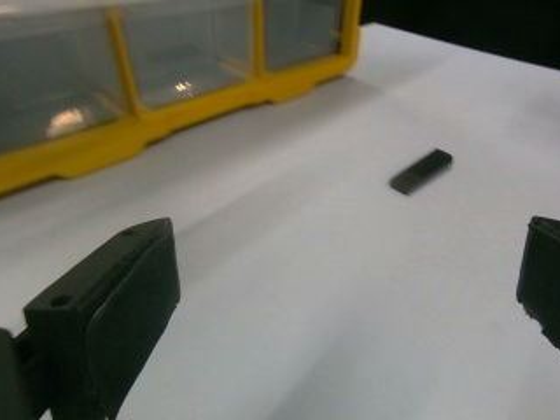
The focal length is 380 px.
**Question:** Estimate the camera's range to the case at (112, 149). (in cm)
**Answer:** 27.9

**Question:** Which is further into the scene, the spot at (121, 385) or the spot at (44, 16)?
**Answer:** spot at (44, 16)

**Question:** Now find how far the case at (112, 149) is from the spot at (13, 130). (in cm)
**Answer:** 5.7

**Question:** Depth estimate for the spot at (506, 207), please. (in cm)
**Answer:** 25.6

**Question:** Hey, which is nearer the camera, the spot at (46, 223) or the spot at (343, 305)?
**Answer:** spot at (343, 305)

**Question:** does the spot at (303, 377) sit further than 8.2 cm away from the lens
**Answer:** Yes

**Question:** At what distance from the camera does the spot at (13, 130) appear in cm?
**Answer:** 24.5

